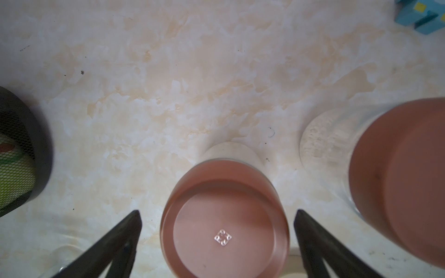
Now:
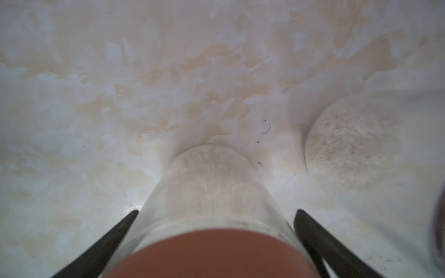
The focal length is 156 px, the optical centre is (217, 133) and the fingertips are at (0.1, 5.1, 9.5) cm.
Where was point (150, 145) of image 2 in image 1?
[192, 142]
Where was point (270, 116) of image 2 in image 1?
[274, 125]
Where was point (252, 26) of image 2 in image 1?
[260, 67]
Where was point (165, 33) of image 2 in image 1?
[205, 74]
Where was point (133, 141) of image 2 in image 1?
[182, 139]
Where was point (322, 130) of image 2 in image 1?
[309, 134]
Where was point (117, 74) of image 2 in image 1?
[177, 98]
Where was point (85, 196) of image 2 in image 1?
[151, 174]
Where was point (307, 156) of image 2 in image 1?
[301, 154]
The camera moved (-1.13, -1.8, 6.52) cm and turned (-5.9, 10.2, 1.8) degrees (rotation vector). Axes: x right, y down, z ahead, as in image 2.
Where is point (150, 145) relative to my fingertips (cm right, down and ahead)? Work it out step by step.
Match in image 1: (192, 142)
Lens distortion: small
With the camera's turn undone = (192, 142) rotated by (5.9, -10.2, -1.8) degrees = (162, 127)
Parallax in y = 127 - 145 = -18 px
Pixels from centre = 127 - 133 = -6 px
Depth = (focal length · move down - pixels from centre · move ahead) / parallax = (156 · (-1.8) - (-6) · 6.52) / (-18) = (-280.8 - (-39.12)) / (-18) = -241.68 / (-18) = 13.4 cm
Right of the camera = (x - centre x) · depth / focal length = (150 - 217) · 13.4 / 156 = -5.8 cm
Down from the camera = (y - centre y) · depth / focal length = (145 - 133) · 13.4 / 156 = 1.0 cm
Offset = (right, down, depth) - fingertips = (-5.8, 1.0, 13.4) - (0.1, 5.1, 9.5) = (-5.9, -4.1, 3.9) cm
If I closed now, would that point be between the fingertips? no
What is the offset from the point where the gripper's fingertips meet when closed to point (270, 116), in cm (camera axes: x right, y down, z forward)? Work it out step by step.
Match in image 1: (274, 125)
Lens distortion: small
With the camera's turn undone = (274, 125) rotated by (5.9, -10.2, -1.8) degrees = (244, 108)
Parallax in x = 244 - 270 = -26 px
Pixels from centre = 244 - 217 = 27 px
Depth = (focal length · move right - pixels from centre · move ahead) / parallax = (156 · (-1.13) - 27 · 6.52) / (-26) = (-176.28 - 176.04) / (-26) = -352.32 / (-26) = 13.6 cm
Right of the camera = (x - centre x) · depth / focal length = (270 - 217) · 13.6 / 156 = 4.6 cm
Down from the camera = (y - centre y) · depth / focal length = (116 - 133) · 13.6 / 156 = -1.5 cm
Offset = (right, down, depth) - fingertips = (4.6, -1.5, 13.6) - (0.1, 5.1, 9.5) = (4.5, -6.6, 4.1) cm
If I closed now, would that point be between the fingertips? no
